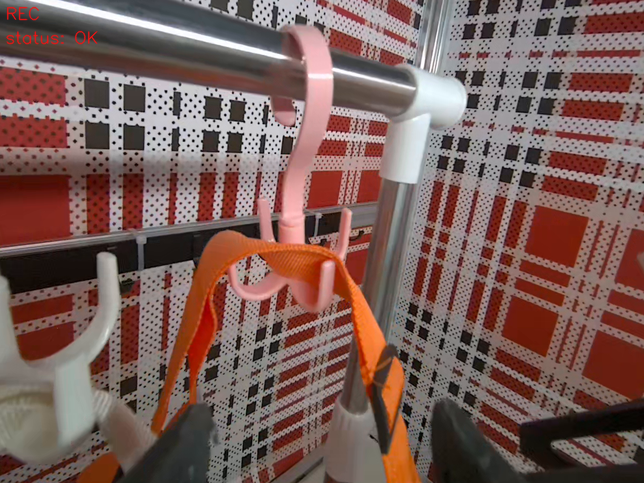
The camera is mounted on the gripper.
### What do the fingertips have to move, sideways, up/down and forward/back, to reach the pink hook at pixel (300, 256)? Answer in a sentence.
You'd move 0.8 cm left, 0.6 cm up and 6.7 cm forward.

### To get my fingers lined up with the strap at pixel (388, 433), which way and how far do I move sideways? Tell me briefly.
About 2.8 cm right.

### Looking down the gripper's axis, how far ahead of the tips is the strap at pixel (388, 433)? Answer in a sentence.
The strap at pixel (388, 433) is 3.1 cm ahead.

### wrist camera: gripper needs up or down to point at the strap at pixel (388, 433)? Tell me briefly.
Needs to go down.

